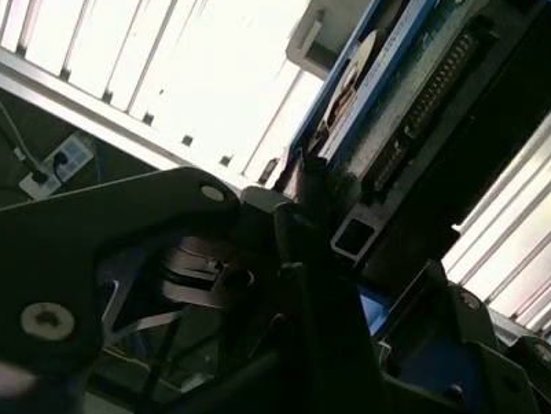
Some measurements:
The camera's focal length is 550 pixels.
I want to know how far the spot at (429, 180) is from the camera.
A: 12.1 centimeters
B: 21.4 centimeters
A
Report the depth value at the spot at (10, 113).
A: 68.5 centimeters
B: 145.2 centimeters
B
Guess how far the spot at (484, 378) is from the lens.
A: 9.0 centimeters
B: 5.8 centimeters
A
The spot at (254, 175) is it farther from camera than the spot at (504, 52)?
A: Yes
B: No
A
